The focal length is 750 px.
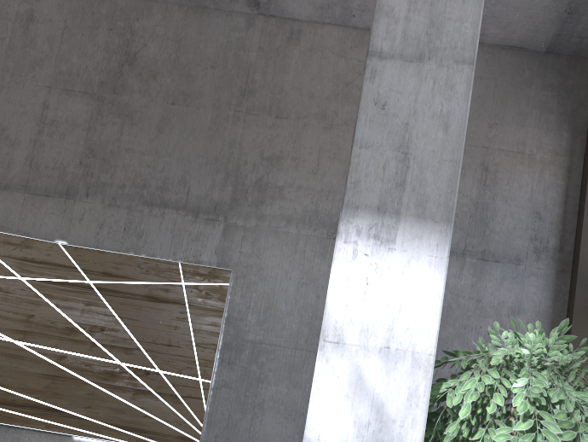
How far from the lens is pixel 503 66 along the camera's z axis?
256 inches

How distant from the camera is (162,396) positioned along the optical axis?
5931mm

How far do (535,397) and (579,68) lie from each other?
4.80 meters

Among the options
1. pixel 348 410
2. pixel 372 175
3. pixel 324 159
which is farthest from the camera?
pixel 324 159

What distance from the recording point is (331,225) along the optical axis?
6.24 meters

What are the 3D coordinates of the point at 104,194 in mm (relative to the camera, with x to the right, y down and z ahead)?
(-1592, -214, 6495)

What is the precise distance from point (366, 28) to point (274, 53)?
0.83 metres

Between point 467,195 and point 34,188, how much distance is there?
3.65 m

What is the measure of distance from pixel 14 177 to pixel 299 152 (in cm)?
243

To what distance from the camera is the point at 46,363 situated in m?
6.04

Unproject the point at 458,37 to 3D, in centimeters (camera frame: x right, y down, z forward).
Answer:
(61, -68, 286)

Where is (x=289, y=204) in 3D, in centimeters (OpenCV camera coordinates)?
(-4, -13, 632)

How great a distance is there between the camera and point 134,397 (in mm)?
5932

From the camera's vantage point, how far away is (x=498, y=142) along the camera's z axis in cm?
631

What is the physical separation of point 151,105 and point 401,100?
4240 mm

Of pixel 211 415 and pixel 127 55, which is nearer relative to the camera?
pixel 211 415

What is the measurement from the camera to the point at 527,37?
20.8 feet

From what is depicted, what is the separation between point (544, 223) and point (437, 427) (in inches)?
152

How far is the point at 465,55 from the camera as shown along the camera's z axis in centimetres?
283

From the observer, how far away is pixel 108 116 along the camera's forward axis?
22.0 ft

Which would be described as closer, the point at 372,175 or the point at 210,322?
the point at 372,175

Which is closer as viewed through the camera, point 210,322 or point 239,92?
point 210,322

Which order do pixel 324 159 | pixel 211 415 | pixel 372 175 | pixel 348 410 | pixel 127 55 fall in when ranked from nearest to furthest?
pixel 348 410 → pixel 372 175 → pixel 211 415 → pixel 324 159 → pixel 127 55
